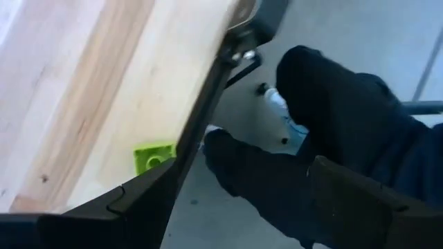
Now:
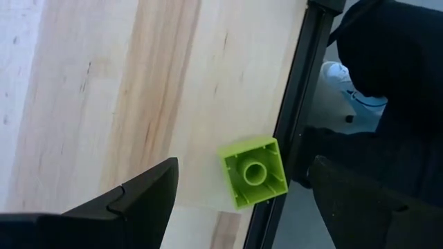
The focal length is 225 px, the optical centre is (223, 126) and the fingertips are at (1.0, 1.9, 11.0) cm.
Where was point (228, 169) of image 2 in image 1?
[135, 158]
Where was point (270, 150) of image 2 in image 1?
[168, 150]
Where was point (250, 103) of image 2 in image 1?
[163, 117]
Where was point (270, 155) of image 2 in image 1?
[167, 153]
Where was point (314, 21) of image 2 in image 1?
[218, 69]
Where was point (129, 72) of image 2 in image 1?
[74, 79]
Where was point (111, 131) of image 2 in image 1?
[52, 120]
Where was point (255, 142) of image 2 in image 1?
[159, 143]
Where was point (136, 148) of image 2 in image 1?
[69, 137]
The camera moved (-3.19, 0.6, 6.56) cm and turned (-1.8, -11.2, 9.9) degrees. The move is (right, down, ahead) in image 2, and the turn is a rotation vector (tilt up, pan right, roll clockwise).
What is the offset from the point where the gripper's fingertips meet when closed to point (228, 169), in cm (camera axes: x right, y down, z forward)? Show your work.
In image 1: (135, 158)
Lens distortion: small
Corrected for the turn = (135, 158) rotated by (1.8, 11.2, -9.9) degrees = (188, 160)
Shift in x = 188 - 228 = -40 px
Pixels from centre = 188 - 223 = -35 px
Depth = (focal length × move right - pixels from centre × move ahead) / shift = (225 × (-3.19) - (-35) × 6.56) / (-40) = (-717.75 - (-229.6)) / (-40) = -488.15 / (-40) = 12.2 cm
Right of the camera = (x - centre x) × depth / focal length = (228 - 223) × 12.2 / 225 = 0.3 cm
Down from the camera = (y - centre y) × depth / focal length = (169 - 126) × 12.2 / 225 = 2.3 cm
From the fingertips = (right, down, depth) - fingertips = (0.3, 2.3, 12.2) - (1.0, 1.9, 11.0) = (-0.7, 0.4, 1.2) cm
Between the fingers? maybe
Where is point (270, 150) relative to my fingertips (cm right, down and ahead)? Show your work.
In image 1: (168, 150)
Lens distortion: small
Corrected for the turn = (168, 150) rotated by (1.8, 11.2, -9.9) degrees = (217, 147)
Shift in x = 217 - 270 = -53 px
Pixels from centre = 217 - 223 = -6 px
Depth = (focal length × move right - pixels from centre × move ahead) / shift = (225 × (-3.19) - (-6) × 6.56) / (-53) = (-717.75 - (-39.36)) / (-53) = -678.39 / (-53) = 12.8 cm
Right of the camera = (x - centre x) × depth / focal length = (270 - 223) × 12.8 / 225 = 2.7 cm
Down from the camera = (y - centre y) × depth / focal length = (150 - 126) × 12.8 / 225 = 1.4 cm
From the fingertips = (right, down, depth) - fingertips = (2.7, 1.4, 12.8) - (1.0, 1.9, 11.0) = (1.7, -0.5, 1.8) cm
Between the fingers? no
